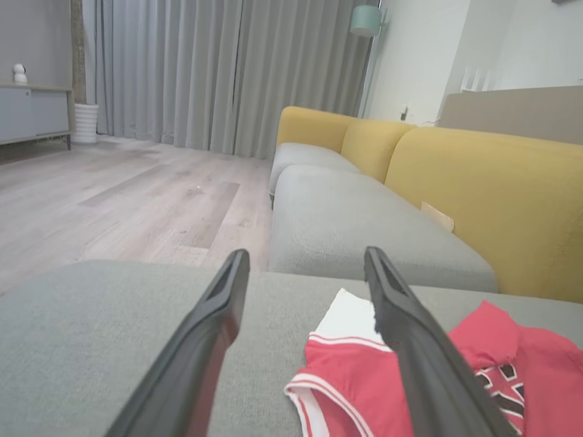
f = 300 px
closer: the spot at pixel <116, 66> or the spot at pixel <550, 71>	spot at pixel <550, 71>
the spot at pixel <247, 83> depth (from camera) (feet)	11.3
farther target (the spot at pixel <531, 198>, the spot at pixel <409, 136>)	spot at pixel <409, 136>
